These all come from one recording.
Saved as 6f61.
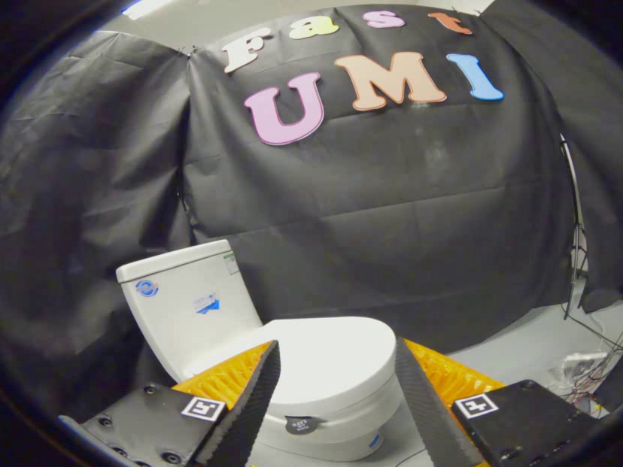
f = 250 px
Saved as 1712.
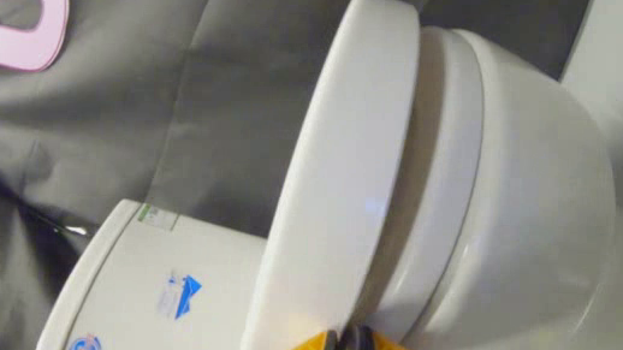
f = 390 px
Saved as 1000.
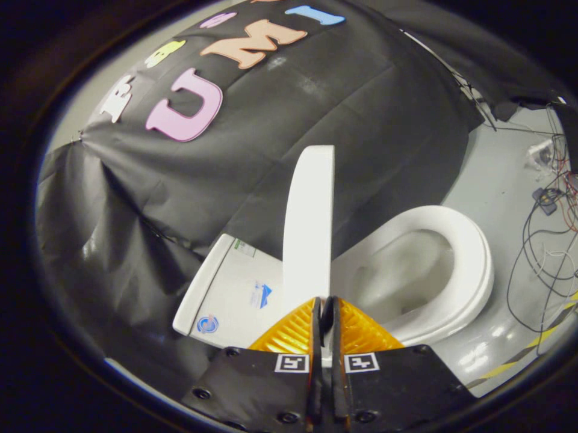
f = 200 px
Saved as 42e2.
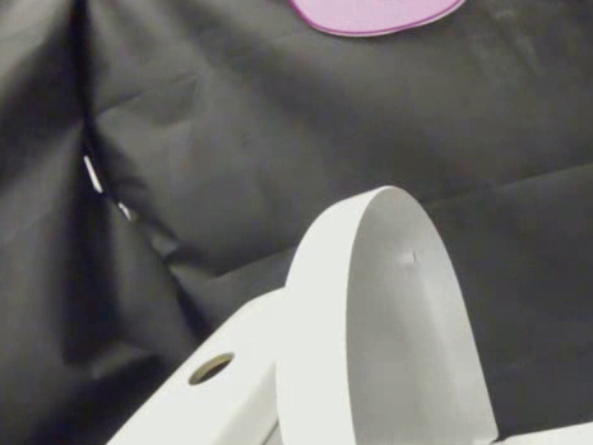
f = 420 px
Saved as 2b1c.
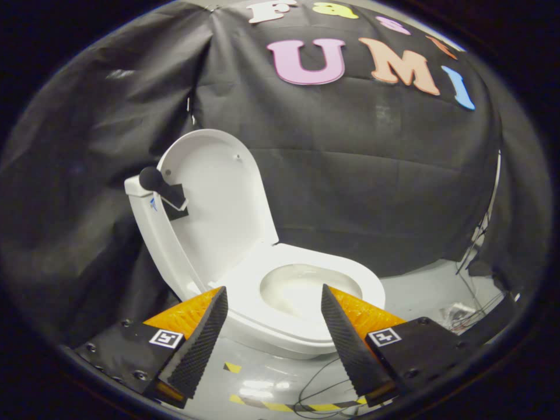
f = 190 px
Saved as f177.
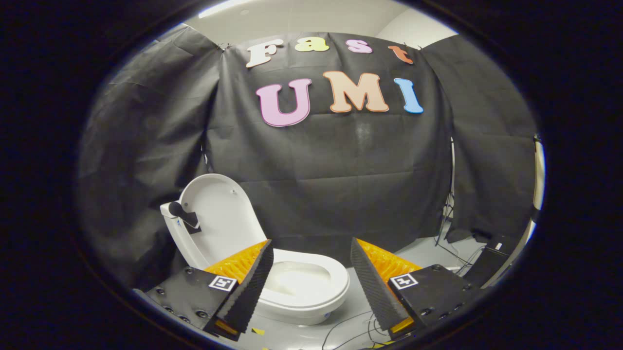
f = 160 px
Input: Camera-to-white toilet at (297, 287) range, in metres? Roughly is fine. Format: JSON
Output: {"answer_m": 0.47}
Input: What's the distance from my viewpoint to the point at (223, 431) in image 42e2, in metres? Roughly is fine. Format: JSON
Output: {"answer_m": 0.23}
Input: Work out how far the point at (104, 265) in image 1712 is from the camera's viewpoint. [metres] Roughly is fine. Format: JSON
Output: {"answer_m": 0.50}
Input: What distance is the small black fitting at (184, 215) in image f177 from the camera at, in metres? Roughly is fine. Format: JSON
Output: {"answer_m": 0.34}
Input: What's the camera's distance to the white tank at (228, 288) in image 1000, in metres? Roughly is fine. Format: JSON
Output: {"answer_m": 0.42}
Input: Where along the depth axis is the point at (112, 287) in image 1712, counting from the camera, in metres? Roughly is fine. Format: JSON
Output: {"answer_m": 0.47}
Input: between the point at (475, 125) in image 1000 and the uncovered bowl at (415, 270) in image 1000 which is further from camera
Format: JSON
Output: {"answer": "point at (475, 125) in image 1000"}
